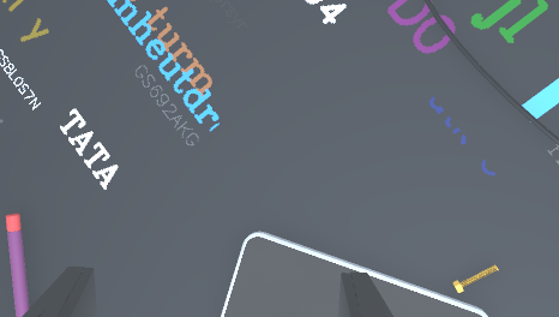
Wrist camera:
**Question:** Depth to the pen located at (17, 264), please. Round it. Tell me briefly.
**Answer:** Roughly 41 cm from the viewpoint.

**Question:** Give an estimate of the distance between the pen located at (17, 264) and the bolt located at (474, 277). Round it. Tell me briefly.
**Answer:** approx 29 cm

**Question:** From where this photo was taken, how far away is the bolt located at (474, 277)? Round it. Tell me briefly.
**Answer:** Estimated at 37 cm.

